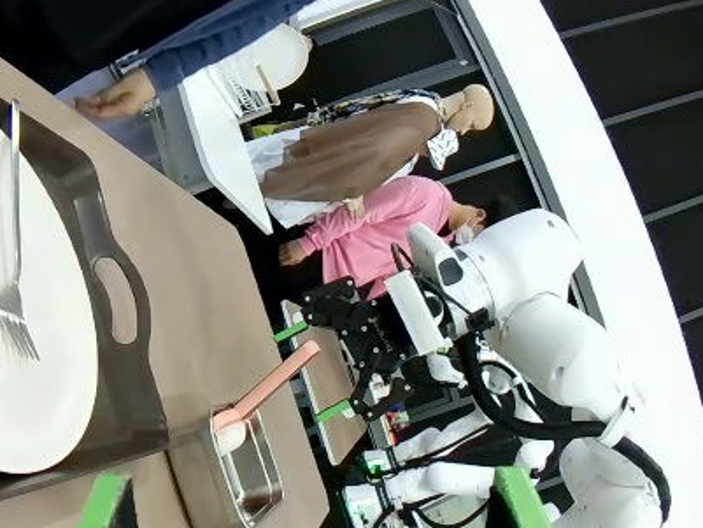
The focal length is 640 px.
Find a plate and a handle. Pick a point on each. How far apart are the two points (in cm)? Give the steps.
Plate: pixel (20, 421), depth ≈ 36.2 cm
Handle: pixel (242, 404), depth ≈ 64.3 cm
Gap across the image ≈ 11.5 cm
Depth gap = 64.3 - 36.2 = 28.1 cm
Straight-line distance = √(gap across the image² + depth gap²) = √(11.5² + 28.1²) = 30.4 cm
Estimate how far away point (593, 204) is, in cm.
442.2
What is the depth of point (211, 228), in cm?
106.1
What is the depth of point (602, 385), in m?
0.618
